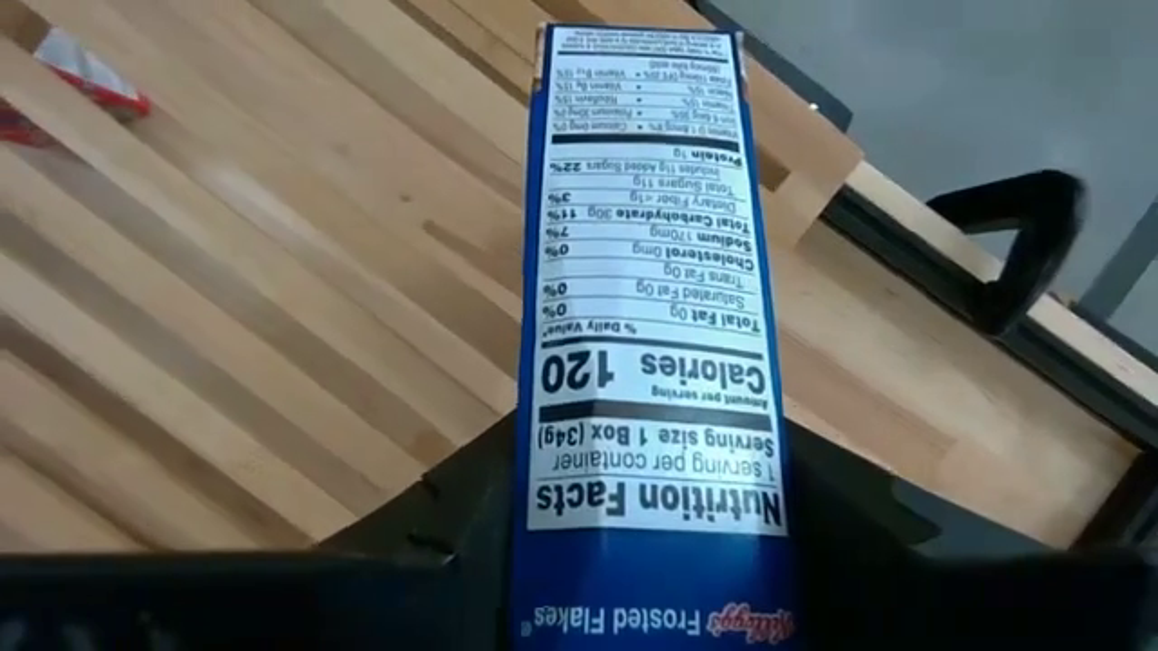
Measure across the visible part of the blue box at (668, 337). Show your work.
Physical size ≈ 3.6 cm
Edges: (522, 337), (775, 337)
Size in pixels = 775 - 522 = 253 px
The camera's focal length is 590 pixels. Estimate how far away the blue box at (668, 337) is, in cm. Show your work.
Depth = focal length · physical size / size in pixels = 590 · 3.6 / 253 = 8.4 cm
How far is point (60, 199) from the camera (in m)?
0.179
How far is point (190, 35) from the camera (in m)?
0.340
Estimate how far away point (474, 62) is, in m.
0.342
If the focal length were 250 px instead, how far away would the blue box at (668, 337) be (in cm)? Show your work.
Depth = focal length · physical size / size in pixels = 250 · 3.6 / 253 = 3.6 cm
